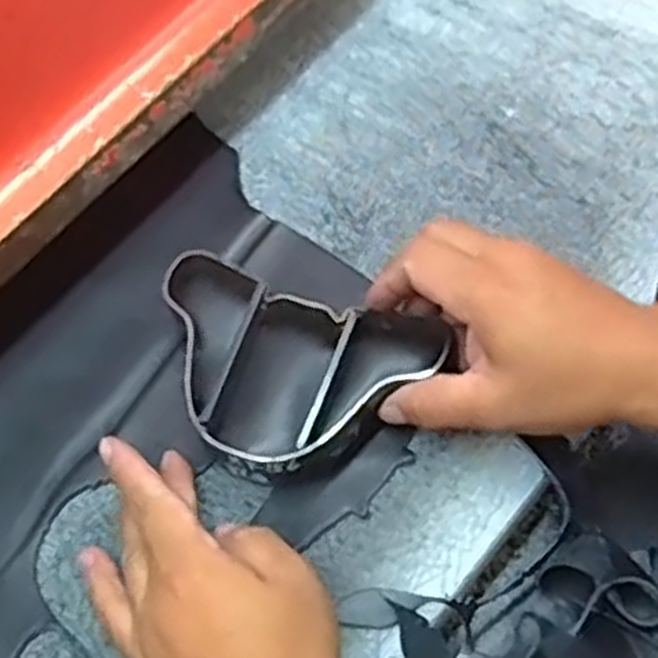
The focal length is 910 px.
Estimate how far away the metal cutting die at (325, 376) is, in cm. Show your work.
Opposite edges: (162, 287), (446, 369)
Real span ≈ 14.2 cm
Apparent span = √((446 - 162)² + (369 - 287)²) = 296 px
Distance from the camera = focal length · real span / apparent span = 910 · 14.2 / 296 = 43.7 cm
